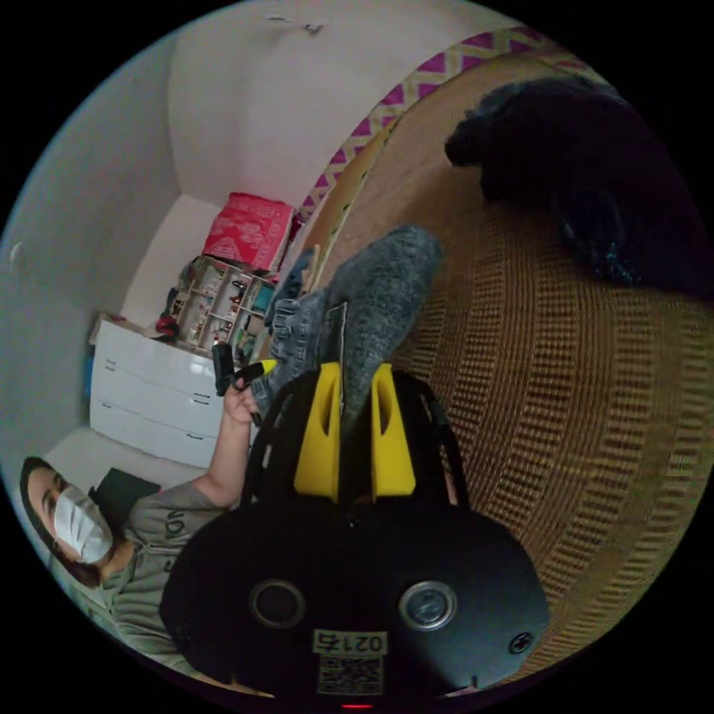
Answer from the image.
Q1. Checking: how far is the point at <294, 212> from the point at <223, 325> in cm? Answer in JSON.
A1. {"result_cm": 177}

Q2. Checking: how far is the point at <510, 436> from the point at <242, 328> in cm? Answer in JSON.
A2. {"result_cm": 314}

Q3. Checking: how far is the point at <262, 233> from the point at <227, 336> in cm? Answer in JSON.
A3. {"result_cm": 144}

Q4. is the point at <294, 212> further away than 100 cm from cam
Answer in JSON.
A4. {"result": true}

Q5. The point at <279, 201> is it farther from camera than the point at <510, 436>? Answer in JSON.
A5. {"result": true}

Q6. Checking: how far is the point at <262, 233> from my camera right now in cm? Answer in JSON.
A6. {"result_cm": 215}

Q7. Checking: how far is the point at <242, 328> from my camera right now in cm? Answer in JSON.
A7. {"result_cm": 267}

